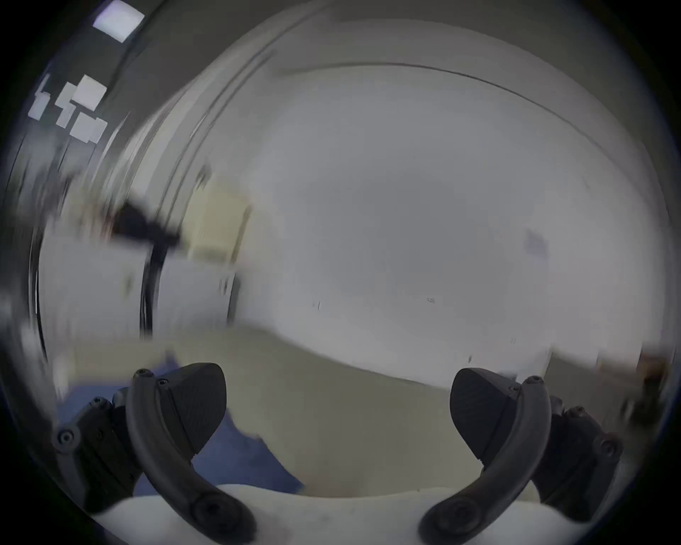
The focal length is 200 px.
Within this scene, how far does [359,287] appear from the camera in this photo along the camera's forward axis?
116.3 cm

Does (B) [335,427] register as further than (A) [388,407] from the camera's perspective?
No

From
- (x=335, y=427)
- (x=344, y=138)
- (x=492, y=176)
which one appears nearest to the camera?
(x=335, y=427)

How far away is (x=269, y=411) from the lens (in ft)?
1.717

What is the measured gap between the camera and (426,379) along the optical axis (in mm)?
983

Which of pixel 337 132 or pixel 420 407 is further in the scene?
pixel 337 132

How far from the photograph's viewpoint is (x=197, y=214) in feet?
3.453

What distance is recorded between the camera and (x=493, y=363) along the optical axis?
0.879 metres

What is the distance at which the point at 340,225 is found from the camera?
1.238 metres

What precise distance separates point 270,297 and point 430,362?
1.097 meters

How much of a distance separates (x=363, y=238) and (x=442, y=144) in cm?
88.3

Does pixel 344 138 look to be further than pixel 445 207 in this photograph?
Yes

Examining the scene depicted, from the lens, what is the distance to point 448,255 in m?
1.036

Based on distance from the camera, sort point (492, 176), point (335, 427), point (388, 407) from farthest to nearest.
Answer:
point (492, 176), point (388, 407), point (335, 427)

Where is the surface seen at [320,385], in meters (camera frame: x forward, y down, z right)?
(0.785, 0.488, -0.089)

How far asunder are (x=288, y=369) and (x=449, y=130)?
182.0 cm

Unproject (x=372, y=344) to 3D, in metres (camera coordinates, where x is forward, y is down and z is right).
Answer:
(1.097, 0.407, 0.178)

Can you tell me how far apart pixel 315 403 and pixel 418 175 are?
1337 millimetres

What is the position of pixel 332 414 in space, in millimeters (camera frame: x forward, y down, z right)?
(577, 482, -30)

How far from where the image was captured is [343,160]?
1277 millimetres

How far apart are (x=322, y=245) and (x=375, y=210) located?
0.396 m

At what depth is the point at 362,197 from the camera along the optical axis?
3.987 ft

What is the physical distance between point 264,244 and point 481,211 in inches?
58.14
